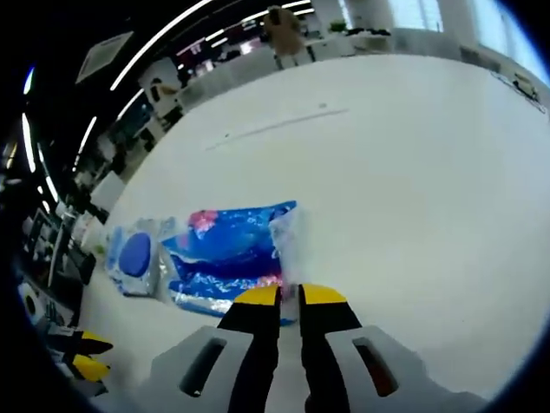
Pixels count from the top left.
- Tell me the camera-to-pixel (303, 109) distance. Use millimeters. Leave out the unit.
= 303
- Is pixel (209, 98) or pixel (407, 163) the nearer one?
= pixel (407, 163)
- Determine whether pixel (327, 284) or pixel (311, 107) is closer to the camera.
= pixel (327, 284)
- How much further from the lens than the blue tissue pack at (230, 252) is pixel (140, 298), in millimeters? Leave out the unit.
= 39
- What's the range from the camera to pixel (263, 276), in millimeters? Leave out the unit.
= 138
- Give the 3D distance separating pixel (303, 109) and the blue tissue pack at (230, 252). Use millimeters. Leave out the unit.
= 285
